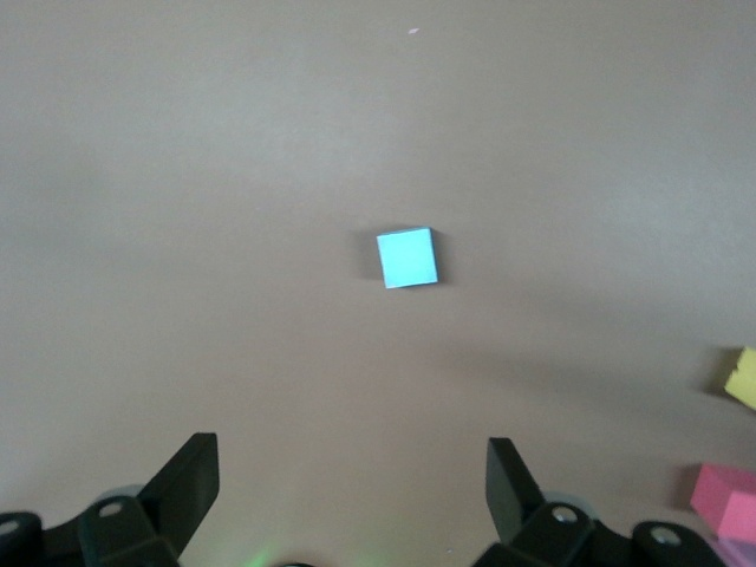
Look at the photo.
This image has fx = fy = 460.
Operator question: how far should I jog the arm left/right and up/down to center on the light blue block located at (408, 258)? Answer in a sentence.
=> Move 3.9 centimetres to the right and 6.5 centimetres up to align with the light blue block located at (408, 258).
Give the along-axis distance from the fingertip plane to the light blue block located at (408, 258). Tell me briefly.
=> 35.8 centimetres.
